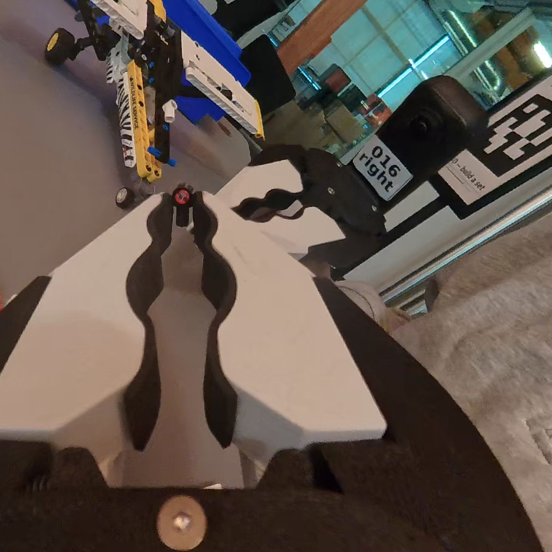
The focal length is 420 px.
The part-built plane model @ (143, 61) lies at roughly 0.292 m from the camera.
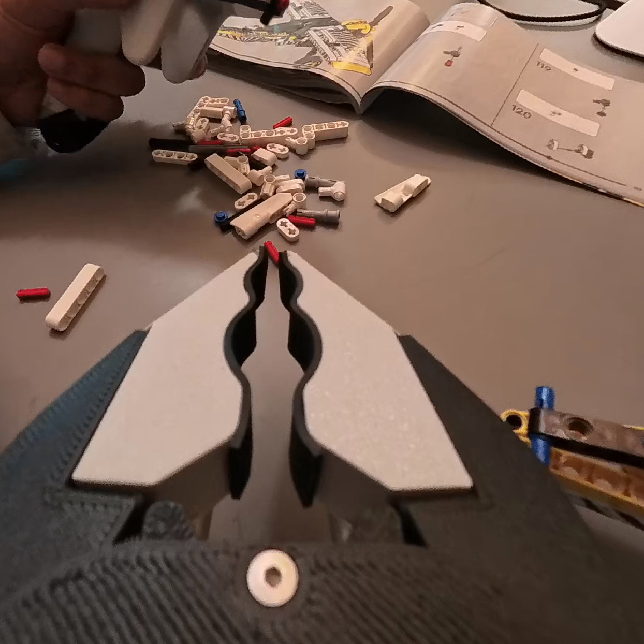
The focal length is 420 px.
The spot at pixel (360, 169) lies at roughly 0.259 m from the camera.
